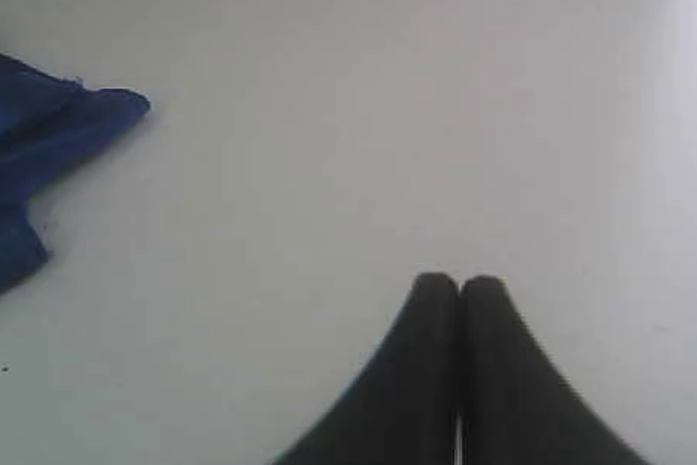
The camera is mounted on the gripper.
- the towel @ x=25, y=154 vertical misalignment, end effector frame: Down by 6.6 cm.
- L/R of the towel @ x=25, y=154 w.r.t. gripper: Left.
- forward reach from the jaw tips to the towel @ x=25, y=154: 23.9 cm.
